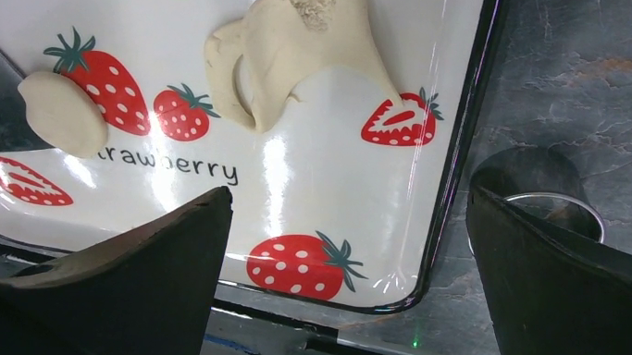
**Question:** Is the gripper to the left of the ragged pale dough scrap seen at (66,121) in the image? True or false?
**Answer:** False.

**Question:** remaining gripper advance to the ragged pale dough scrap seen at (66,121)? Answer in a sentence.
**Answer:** I'd say 75 mm.

